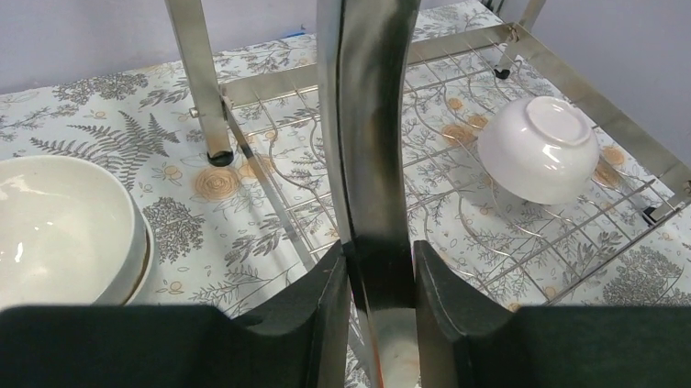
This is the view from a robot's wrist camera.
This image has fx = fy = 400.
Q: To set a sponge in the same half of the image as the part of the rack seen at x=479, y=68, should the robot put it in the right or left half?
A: Right
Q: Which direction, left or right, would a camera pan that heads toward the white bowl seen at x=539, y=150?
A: Right
